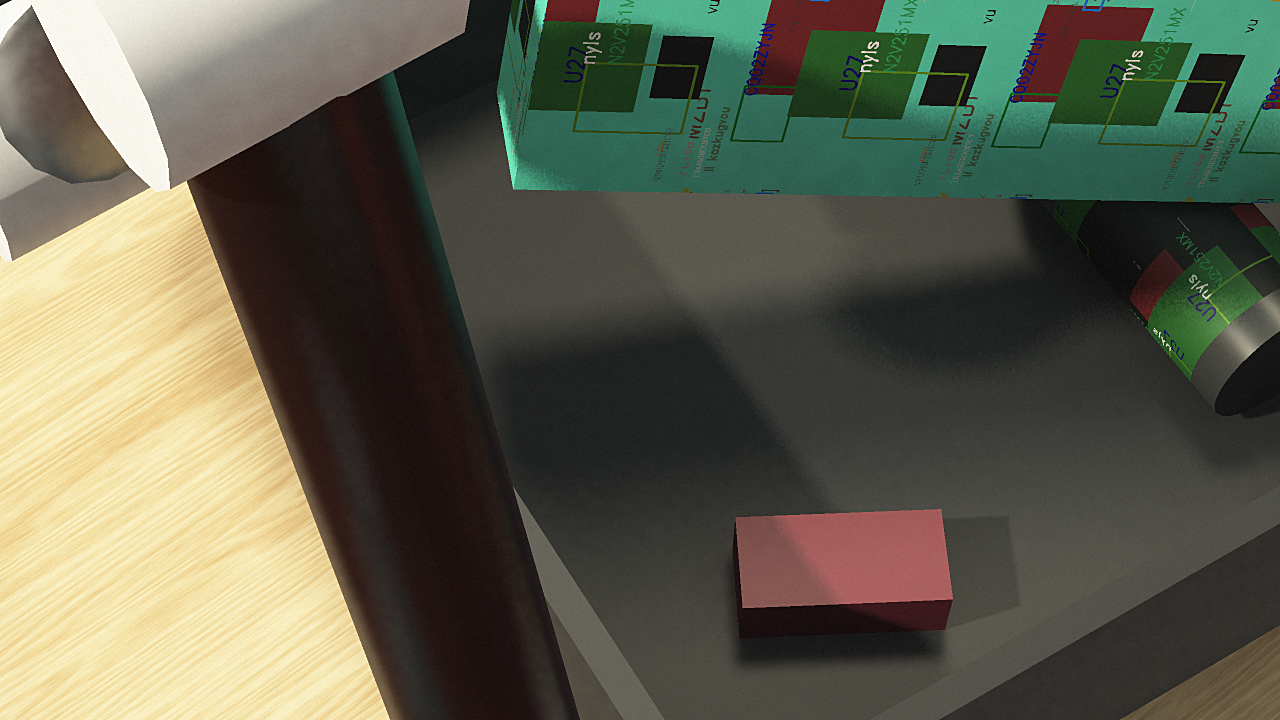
**Report the depth value at pixel (924, 563). Report lengths in cm. Leave out the unit.**
93.7

**From where this photo was taken, how far away is the block at pixel (841, 573)? Report lengths in cm. Leave out the unit.**
93.5

**Which one's further back, pixel (884, 201) or pixel (389, 66)?**
pixel (884, 201)

**distance from pixel (188, 34) to the block at pixel (841, 573)? Report lengths in cm. Leave out the unit.**
50.9

**Is it the case that pixel (961, 658) lies farther from the camera than pixel (188, 34)?**
yes

**How far is pixel (893, 269) from where the picture was taken? Report lengths in cm. Leave out the unit.**
104.0

**Estimate how far from the lens pixel (1117, 551) is. Report lengths in cm. Leave out the unit.**
97.1

**Any idea how far pixel (893, 269) is from pixel (389, 66)? Report lengths in cm. Leave out the unit.**
55.2

